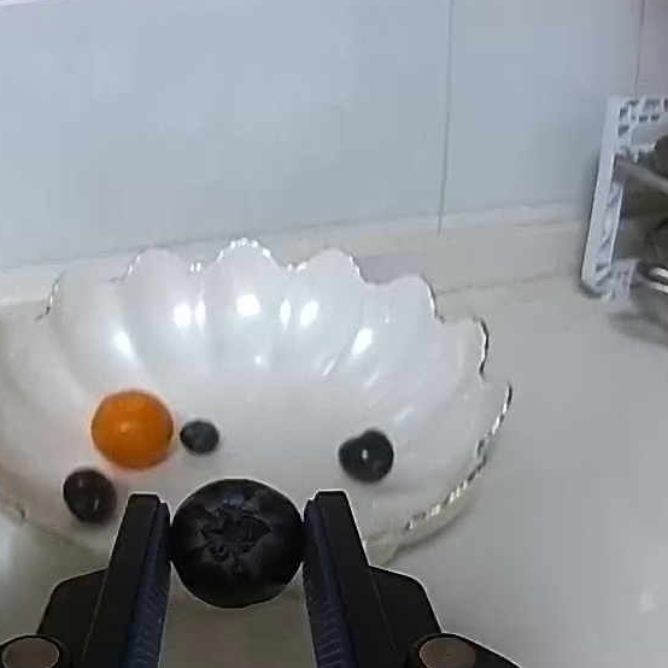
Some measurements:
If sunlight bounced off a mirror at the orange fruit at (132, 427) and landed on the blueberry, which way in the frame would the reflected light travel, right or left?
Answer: right
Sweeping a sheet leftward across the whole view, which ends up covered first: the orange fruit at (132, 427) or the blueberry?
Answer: the blueberry
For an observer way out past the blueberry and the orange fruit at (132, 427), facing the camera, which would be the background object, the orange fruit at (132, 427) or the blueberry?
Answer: the blueberry
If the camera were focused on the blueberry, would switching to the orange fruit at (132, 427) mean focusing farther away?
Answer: yes
